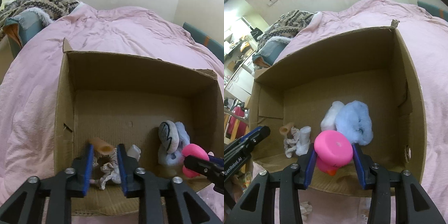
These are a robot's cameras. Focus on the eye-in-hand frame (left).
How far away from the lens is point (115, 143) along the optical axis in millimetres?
211

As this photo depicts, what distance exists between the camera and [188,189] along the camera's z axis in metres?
0.05

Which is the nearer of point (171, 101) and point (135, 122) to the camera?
point (135, 122)

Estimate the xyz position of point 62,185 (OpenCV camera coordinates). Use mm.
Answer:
(-29, 43, 59)

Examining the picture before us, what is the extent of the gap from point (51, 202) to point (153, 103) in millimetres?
242

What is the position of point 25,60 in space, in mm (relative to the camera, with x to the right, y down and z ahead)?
(-254, -157, 277)

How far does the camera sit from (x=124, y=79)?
19.6cm

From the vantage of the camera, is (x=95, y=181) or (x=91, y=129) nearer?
(x=95, y=181)

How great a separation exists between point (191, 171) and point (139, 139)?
0.370 ft

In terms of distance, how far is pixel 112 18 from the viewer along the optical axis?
3.226ft

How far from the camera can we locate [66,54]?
129 mm

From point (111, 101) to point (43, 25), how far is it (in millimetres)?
544

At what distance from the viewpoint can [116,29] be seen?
0.77 meters

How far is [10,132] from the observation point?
0.656ft

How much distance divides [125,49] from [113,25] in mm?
545

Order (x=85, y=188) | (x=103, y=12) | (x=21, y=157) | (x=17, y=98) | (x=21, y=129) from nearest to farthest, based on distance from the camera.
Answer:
(x=85, y=188), (x=21, y=157), (x=21, y=129), (x=17, y=98), (x=103, y=12)

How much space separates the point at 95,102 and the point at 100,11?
137.6 centimetres

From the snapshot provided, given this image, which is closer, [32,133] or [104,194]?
[104,194]

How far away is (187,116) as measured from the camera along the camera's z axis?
25.6 centimetres

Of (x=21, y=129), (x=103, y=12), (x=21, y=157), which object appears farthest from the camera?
(x=103, y=12)

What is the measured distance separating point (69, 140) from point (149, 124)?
150 millimetres

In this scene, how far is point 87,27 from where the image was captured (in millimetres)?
632

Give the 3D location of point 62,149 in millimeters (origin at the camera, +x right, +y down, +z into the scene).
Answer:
(-52, 40, 120)
